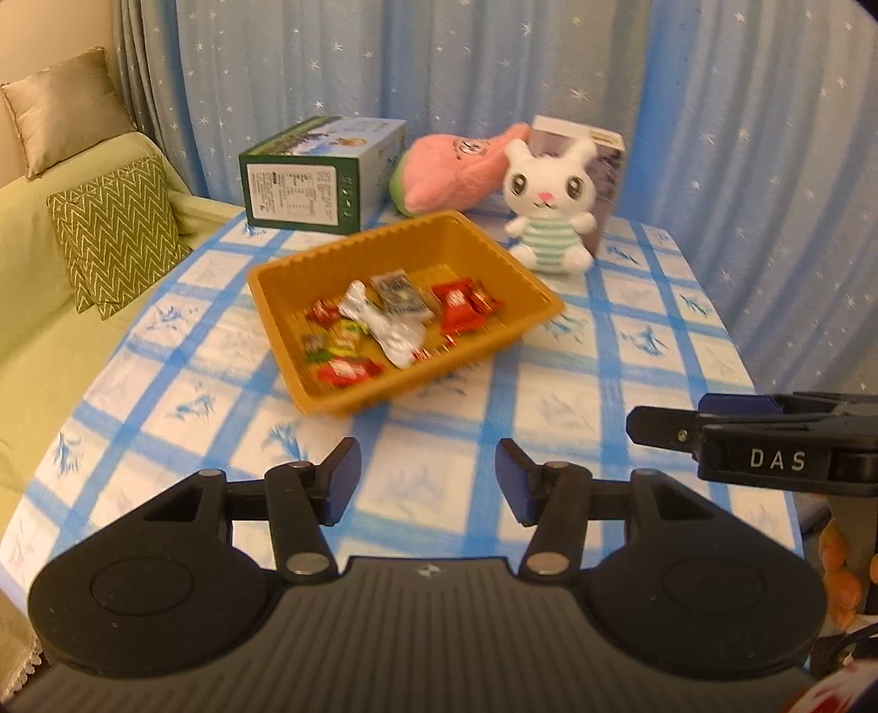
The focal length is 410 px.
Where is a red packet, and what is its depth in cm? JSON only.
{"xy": [456, 307], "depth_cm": 44.2}
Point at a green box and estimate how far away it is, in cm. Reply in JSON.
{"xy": [308, 192], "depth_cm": 55.8}
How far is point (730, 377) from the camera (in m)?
0.42
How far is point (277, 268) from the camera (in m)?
0.42
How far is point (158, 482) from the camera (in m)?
0.30
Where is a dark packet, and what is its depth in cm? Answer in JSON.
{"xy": [401, 291], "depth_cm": 46.0}
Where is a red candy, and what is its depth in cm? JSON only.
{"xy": [346, 372], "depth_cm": 35.9}
